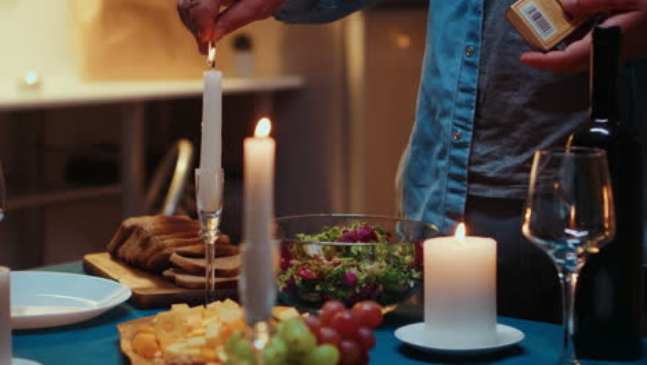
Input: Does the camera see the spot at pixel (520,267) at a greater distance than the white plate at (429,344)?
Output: yes
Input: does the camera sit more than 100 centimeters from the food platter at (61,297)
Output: yes
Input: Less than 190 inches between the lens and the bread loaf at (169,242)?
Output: yes
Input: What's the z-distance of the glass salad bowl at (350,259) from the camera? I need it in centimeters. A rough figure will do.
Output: 210 centimeters
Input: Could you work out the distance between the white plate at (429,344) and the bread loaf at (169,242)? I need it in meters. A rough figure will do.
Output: 0.56 meters
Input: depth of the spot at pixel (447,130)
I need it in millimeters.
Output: 2560 millimeters
